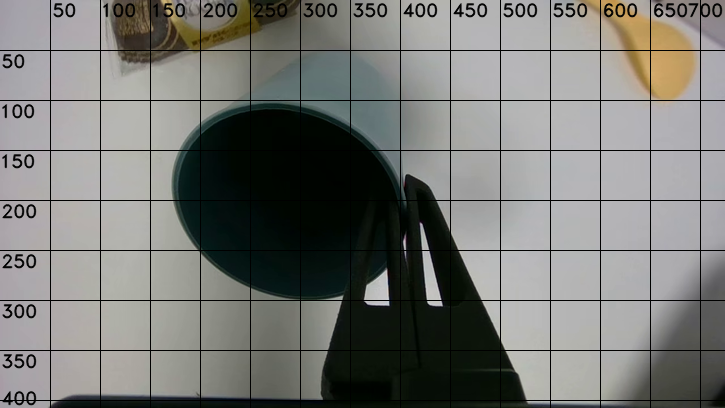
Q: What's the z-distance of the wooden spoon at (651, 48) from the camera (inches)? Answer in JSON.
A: {"value_in": 10.9}
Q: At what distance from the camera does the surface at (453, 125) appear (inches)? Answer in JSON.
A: {"value_in": 10.5}
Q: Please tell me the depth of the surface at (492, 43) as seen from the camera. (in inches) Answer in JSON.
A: {"value_in": 10.6}
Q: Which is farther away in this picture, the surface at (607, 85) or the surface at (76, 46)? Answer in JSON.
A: {"value": "surface at (607, 85)"}
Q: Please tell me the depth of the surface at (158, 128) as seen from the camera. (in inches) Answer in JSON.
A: {"value_in": 9.6}
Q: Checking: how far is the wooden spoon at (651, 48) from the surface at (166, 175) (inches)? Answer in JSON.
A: {"value_in": 14.3}
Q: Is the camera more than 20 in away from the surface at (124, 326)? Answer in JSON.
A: {"value": false}
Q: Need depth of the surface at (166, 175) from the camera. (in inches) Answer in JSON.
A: {"value_in": 9.7}
